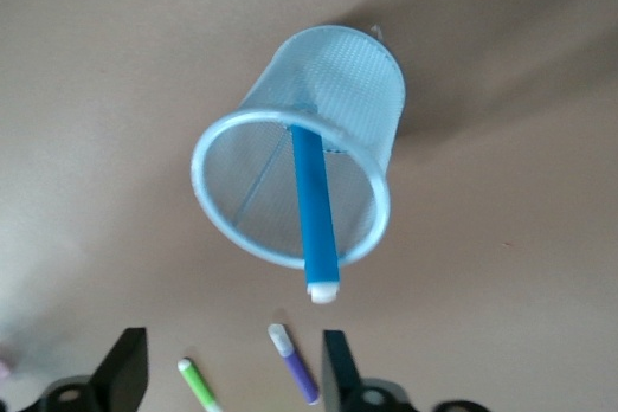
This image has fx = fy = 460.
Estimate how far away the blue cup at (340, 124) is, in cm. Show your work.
Physical size ≈ 12.7 cm
Endpoints: (243, 248), (393, 58)
Size in the image = √((393 − 243)² + (248 − 58)²) = 242 px
Depth = focal length × physical size / size in the image = 460 × 12.7 / 242 = 24.1 cm
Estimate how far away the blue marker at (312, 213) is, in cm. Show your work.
Physical size ≈ 1.4 cm
Endpoints: (299, 215), (330, 212)
Size in the image = √((330 − 299)² + (215 − 212)²) = 31 px
Depth = focal length × physical size / size in the image = 460 × 1.4 / 31 = 20.8 cm
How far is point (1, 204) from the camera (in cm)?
48.8
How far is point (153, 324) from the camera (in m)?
0.549
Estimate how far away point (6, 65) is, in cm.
35.0
